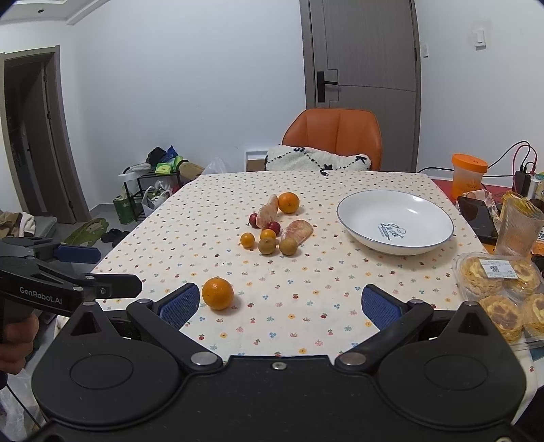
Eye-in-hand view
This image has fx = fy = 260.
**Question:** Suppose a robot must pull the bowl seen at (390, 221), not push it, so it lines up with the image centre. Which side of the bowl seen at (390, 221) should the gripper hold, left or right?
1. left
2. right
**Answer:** 1. left

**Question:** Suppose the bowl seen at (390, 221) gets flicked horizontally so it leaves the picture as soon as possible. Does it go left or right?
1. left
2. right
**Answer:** 2. right

